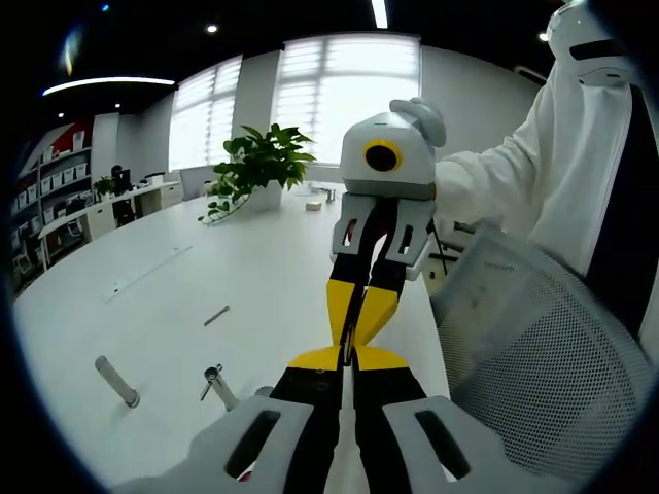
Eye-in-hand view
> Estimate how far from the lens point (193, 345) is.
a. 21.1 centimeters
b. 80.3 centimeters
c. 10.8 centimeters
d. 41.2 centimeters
a.
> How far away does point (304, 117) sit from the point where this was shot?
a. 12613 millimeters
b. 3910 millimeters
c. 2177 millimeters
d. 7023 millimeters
c.
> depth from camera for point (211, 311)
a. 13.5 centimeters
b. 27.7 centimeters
b.
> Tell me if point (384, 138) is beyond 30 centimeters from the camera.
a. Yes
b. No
b.
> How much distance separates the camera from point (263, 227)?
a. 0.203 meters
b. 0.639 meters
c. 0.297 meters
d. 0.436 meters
b.
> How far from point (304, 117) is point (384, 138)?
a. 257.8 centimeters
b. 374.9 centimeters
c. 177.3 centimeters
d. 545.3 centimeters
a.
